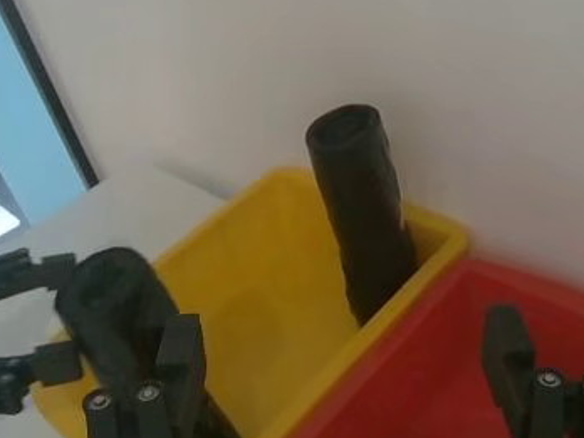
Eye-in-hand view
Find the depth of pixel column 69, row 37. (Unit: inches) 27.8 in.
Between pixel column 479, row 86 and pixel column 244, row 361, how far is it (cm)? 24.7 cm.
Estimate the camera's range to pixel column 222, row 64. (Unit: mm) 521 mm.
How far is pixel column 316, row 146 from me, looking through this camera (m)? 0.361 m.
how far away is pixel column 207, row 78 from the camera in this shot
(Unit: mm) 549 mm.
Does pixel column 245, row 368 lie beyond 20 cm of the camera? Yep.
